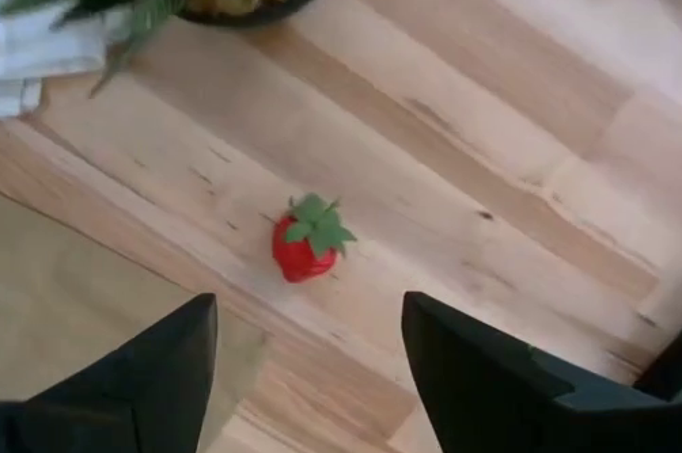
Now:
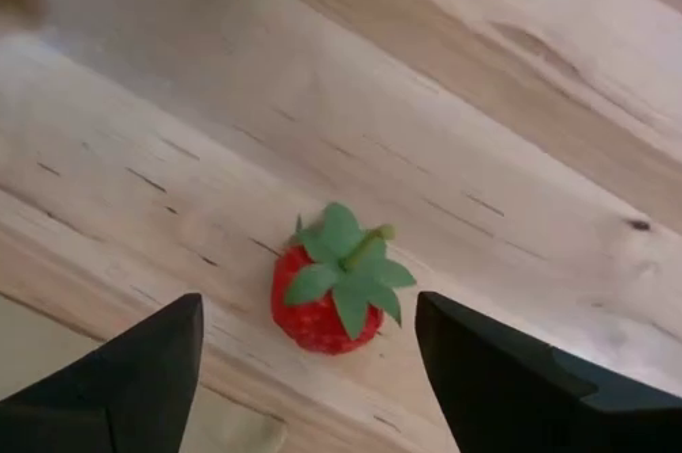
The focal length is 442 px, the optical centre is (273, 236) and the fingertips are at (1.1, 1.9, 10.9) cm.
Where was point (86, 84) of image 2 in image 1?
[170, 116]
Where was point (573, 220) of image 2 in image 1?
[448, 210]
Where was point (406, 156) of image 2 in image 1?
[354, 167]
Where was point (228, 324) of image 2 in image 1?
[242, 269]
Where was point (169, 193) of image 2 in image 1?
[211, 183]
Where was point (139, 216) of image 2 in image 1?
[192, 196]
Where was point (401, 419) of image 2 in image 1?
[347, 335]
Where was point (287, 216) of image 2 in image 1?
[283, 199]
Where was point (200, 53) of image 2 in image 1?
[237, 101]
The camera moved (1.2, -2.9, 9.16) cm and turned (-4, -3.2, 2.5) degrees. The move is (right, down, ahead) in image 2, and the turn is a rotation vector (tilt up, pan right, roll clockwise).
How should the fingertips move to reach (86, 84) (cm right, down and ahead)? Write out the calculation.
Same point in image 1: (170, 116)
Lens distortion: small
With the camera's turn undone = (170, 116) rotated by (4, 3.2, -2.5) degrees = (188, 88)
Parallax in x = 188 − 86 = 102 px
Pixels from centre = 188 − 273 = -85 px
Depth = (focal length × move right − pixels from centre × move ahead) ÷ parallax = (442 × 1.2 − (-85) × 9.16) ÷ 102 = (530.4 − (-778.6)) ÷ 102 = 1309 ÷ 102 = 12.8 cm
Right of the camera = (x − centre x) × depth ÷ focal length = (86 − 273) × 12.8 ÷ 442 = -5.4 cm
Down from the camera = (y − centre y) × depth ÷ focal length = (84 − 236) × 12.8 ÷ 442 = -4.4 cm
From the fingertips = (right, down, depth) − fingertips = (-5.4, -4.4, 12.8) − (1.1, 1.9, 10.9) = (-6.5, -6.3, 1.9) cm
Is that point where the fingertips would close? no
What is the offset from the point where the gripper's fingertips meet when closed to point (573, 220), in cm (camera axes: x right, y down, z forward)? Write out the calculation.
Same point in image 1: (448, 210)
Lens distortion: small
With the camera's turn undone = (448, 210) rotated by (4, 3.2, -2.5) degrees = (477, 169)
Parallax in x = 477 − 573 = -96 px
Pixels from centre = 477 − 273 = 204 px
Depth = (focal length × move right − pixels from centre × move ahead) ÷ parallax = (442 × 1.2 − 204 × 9.16) ÷ (-96) = (530.4 − 1868.64) ÷ (-96) = -1338.24 ÷ (-96) = 13.9 cm
Right of the camera = (x − centre x) × depth ÷ focal length = (573 − 273) × 13.9 ÷ 442 = 9.4 cm
Down from the camera = (y − centre y) × depth ÷ focal length = (220 − 236) × 13.9 ÷ 442 = -0.5 cm
From the fingertips = (right, down, depth) − fingertips = (9.4, -0.5, 13.9) − (1.1, 1.9, 10.9) = (8.3, -2.4, 3.0) cm
Is that point where the fingertips would close? no
